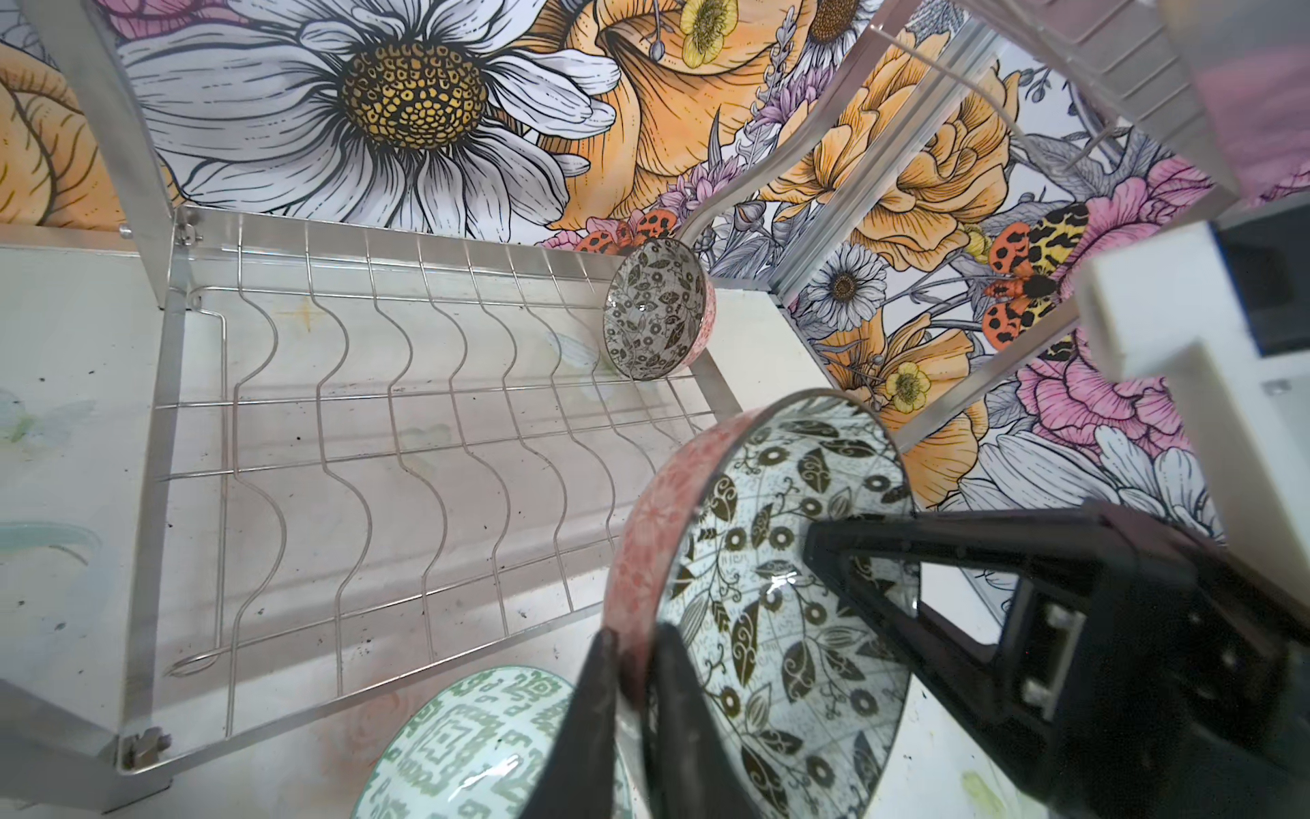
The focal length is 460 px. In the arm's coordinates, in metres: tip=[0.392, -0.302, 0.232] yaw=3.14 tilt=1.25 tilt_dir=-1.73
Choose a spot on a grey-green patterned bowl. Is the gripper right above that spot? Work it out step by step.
Grey-green patterned bowl: at (461, 763)
Spot straight below the gripper: (634, 660)
Error right in the image: about -0.002 m
Error up in the image: about 0.005 m (measured parallel to the ground, though from here the point appears below the landing spot)
Image right, in the arm's axes = (cos(yaw), sin(yaw)) = (cos(3.14), sin(3.14)) = (-1.000, 0.002)
Image up, in the arm's axes = (-sin(yaw), cos(yaw)) = (-0.002, -1.000)
Move = error right * image right + error up * image up = -0.002 * (-1.000, 0.002) + 0.005 * (-0.002, -1.000) = (0.002, -0.005) m
New position = tip + move = (0.392, -0.302) + (0.002, -0.005) = (0.394, -0.307) m
Distance to move = sqrt(0.002^2 + (-0.005)^2) = 0.005 m
Lined up (within 0.02 m)? 0.005 < 0.02, so yes
